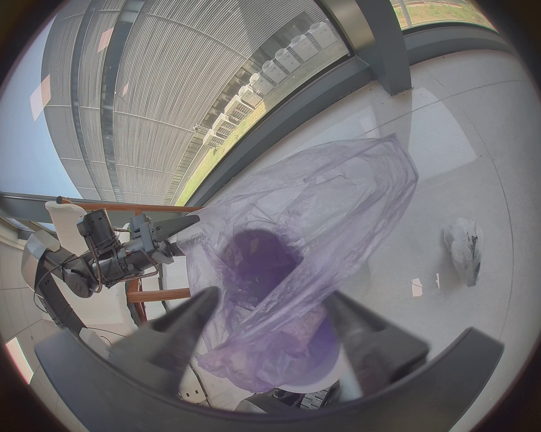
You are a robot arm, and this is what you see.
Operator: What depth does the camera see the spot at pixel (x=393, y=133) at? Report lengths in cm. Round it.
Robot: Around 22 cm.
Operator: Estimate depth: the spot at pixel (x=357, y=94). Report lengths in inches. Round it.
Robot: 11 in from the camera.
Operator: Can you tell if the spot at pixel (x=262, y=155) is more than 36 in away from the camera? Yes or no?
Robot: No.
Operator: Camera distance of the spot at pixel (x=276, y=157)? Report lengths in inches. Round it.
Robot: The camera is 18 in from the spot at pixel (x=276, y=157).
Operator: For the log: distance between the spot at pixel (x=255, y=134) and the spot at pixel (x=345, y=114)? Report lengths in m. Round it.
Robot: Close to 0.30 m.
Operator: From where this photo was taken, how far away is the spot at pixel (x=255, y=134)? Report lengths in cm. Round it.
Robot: Around 47 cm.
